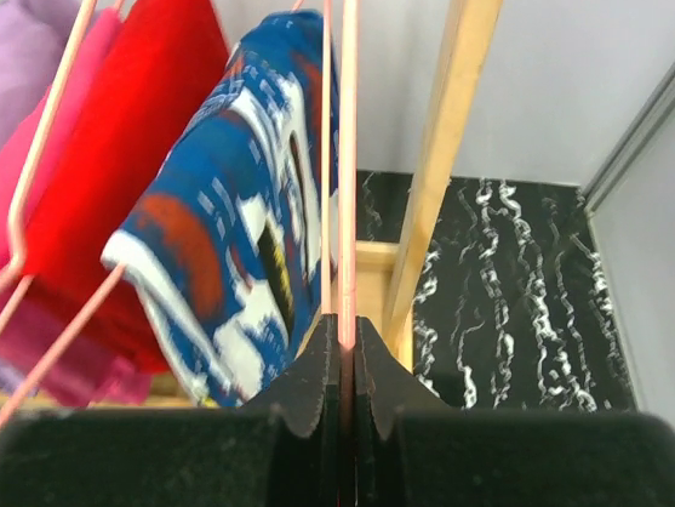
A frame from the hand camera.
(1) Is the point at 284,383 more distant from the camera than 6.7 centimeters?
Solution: Yes.
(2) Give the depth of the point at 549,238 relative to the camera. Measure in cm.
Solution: 69.6
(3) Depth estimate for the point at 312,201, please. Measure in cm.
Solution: 40.6
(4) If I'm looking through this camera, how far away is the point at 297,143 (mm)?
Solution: 357
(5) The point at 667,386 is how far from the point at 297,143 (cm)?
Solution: 52.1
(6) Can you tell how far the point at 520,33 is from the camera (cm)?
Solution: 55.4
